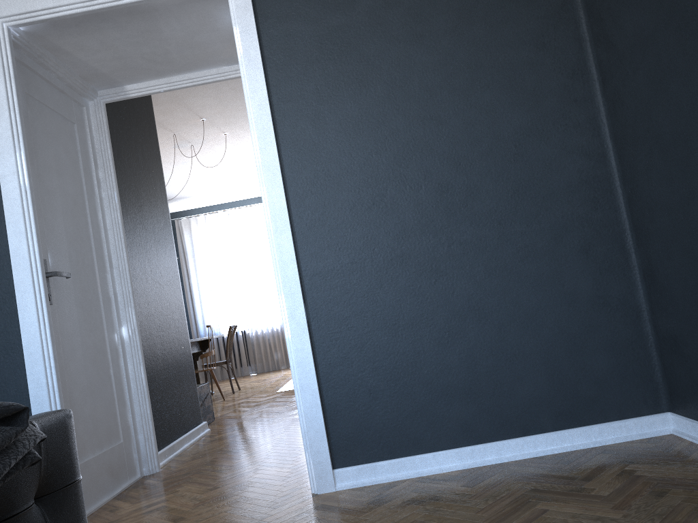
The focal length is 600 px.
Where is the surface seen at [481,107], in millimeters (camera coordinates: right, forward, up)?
(552, 2517, 683)

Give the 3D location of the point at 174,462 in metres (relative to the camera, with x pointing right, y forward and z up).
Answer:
(-1.05, 3.62, -1.14)

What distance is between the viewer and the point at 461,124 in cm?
252

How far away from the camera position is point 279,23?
2.57 m

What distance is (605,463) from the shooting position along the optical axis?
2156 mm

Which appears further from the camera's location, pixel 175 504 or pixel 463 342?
pixel 175 504

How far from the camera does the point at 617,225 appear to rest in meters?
2.46

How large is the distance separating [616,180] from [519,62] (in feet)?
2.08

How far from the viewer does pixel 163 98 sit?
5.70 metres

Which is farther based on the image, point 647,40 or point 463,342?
point 463,342

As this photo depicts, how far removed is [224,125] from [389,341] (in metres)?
4.92

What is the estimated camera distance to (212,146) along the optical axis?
7.36 meters

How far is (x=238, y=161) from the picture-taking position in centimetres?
822

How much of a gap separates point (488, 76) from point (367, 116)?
21.0 inches

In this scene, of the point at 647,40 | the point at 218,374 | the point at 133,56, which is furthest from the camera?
the point at 218,374

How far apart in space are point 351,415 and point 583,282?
1087 mm

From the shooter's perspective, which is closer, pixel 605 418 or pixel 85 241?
pixel 605 418

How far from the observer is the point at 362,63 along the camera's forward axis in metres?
2.55

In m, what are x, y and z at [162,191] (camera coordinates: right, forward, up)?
(-1.42, 4.60, 0.61)

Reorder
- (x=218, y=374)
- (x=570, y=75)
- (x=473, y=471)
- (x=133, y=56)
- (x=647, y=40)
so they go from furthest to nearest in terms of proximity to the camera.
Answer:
(x=218, y=374) → (x=133, y=56) → (x=570, y=75) → (x=473, y=471) → (x=647, y=40)

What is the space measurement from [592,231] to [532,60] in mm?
755

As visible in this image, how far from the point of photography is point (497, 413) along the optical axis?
7.98 ft

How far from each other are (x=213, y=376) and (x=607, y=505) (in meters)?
5.41
